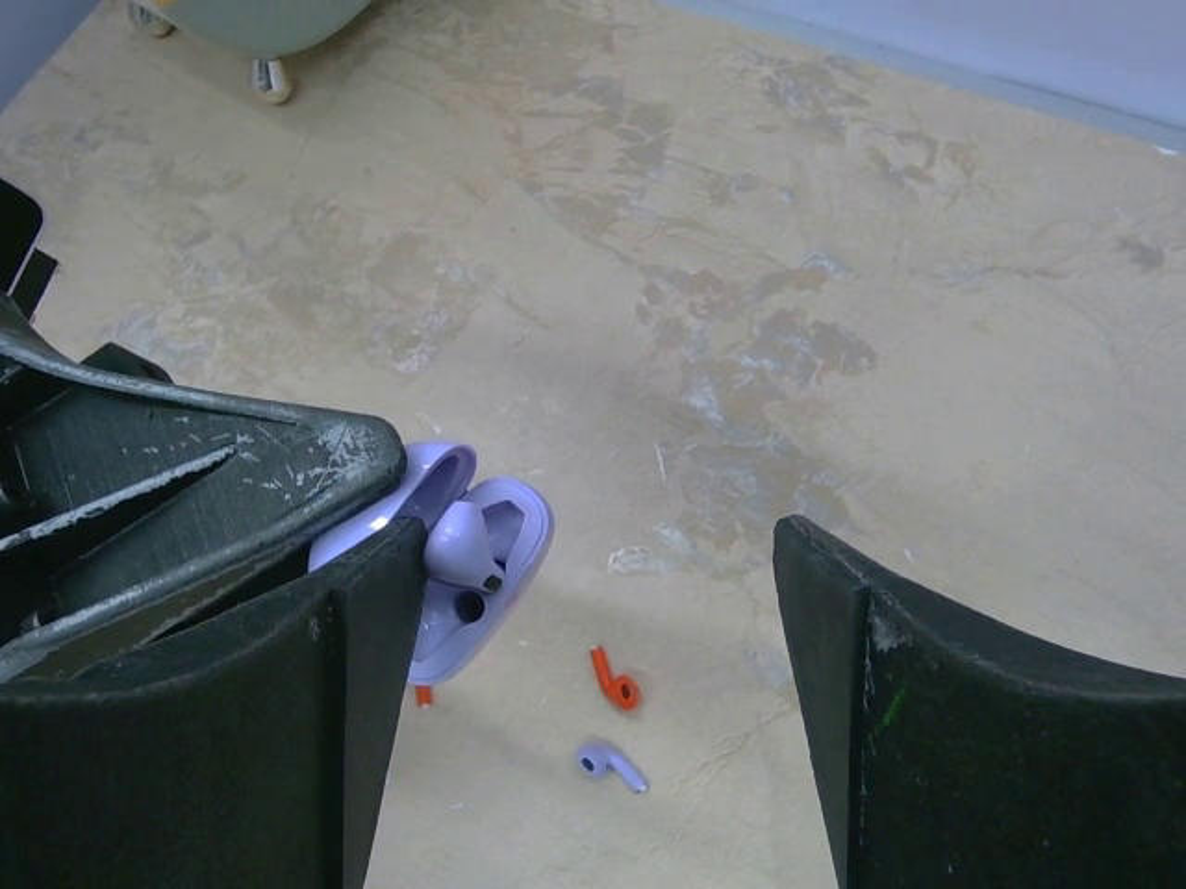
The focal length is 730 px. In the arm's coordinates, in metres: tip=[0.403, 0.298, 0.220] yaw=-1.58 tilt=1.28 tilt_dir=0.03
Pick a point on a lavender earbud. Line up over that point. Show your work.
Lavender earbud: pixel (603, 758)
Spot straight below the gripper: (658, 650)
Gap right in the image ~ -0.025 m
Gap up in the image ~ -0.046 m
Image right, in the arm's axes = (cos(yaw), sin(yaw)) = (cos(-1.58), sin(-1.58)) = (-0.009, -1.000)
Image up, in the arm's axes = (-sin(yaw), cos(yaw)) = (1.000, -0.009)
Move = gap right * image right + gap up * image up = -0.025 * (-0.009, -1.000) + (-0.046) * (1.000, -0.009) = (-0.046, 0.025) m
Target = tip + move = (0.403, 0.298) + (-0.046, 0.025) = (0.357, 0.323) m
Distance to move = sqrt((-0.046)**2 + 0.025**2) = 0.052 m
Already lined up (within 0.02 m)? 0.052 >= 0.02, so no
